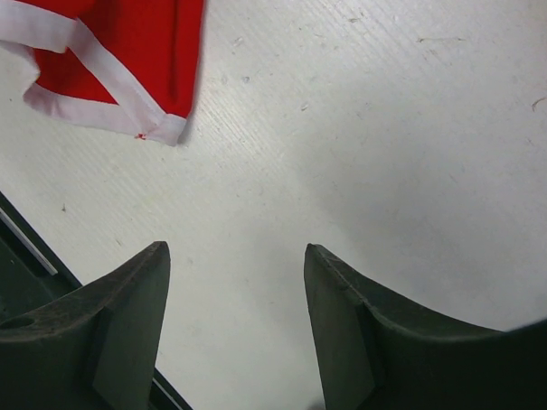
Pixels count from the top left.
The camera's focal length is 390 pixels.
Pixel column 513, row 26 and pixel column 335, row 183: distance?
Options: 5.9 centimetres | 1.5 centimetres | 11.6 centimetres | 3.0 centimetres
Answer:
11.6 centimetres
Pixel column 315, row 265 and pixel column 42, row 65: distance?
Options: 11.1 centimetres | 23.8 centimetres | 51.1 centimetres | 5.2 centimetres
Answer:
23.8 centimetres
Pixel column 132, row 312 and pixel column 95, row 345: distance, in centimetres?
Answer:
2.4 centimetres
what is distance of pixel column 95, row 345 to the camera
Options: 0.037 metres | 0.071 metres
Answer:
0.071 metres
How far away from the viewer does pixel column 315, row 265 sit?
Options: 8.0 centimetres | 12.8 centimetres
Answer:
12.8 centimetres
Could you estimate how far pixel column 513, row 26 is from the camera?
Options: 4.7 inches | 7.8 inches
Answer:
7.8 inches
